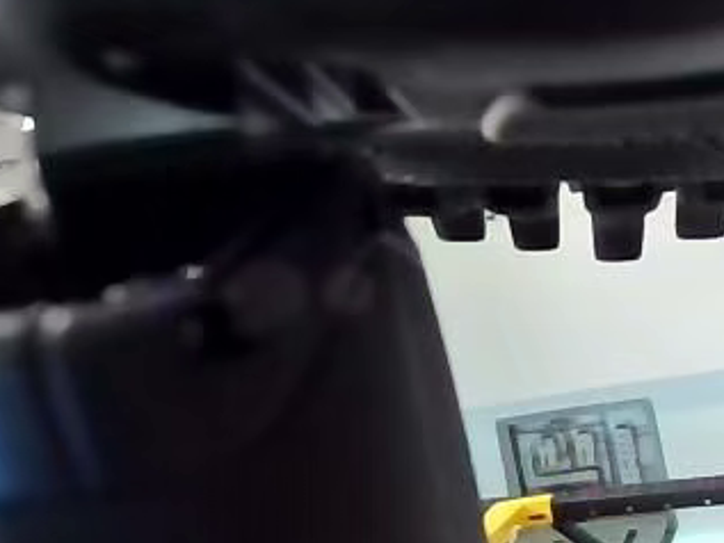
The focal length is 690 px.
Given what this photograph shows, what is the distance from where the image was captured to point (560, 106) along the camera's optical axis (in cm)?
6.0

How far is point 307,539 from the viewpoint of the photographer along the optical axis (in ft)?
0.184

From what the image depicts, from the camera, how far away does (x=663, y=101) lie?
0.057 m

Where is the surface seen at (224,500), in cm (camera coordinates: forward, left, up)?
(5.4, 1.0, -1.7)

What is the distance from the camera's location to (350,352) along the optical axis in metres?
0.058

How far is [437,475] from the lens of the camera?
0.063m

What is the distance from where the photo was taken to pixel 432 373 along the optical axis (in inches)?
2.59

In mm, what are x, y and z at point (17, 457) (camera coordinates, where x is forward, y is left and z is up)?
(54, 23, -13)

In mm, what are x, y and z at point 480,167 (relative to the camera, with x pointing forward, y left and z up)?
(73, -13, 11)

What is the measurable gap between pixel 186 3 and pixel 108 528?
0.039 m

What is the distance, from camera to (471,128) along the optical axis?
64 millimetres

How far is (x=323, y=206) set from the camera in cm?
6.0

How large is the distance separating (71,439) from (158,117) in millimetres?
26

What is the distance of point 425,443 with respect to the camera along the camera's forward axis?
6.2 cm

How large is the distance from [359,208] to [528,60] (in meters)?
0.019

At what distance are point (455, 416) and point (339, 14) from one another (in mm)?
38

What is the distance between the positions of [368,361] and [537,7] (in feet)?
0.104
